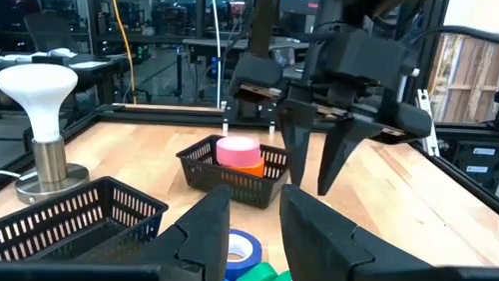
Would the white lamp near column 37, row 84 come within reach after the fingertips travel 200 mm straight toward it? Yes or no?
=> No.
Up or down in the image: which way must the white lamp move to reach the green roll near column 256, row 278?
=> down
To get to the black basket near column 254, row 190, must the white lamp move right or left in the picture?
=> right
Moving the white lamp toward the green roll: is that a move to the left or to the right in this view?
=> right
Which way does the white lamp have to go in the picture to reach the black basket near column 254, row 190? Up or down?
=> down
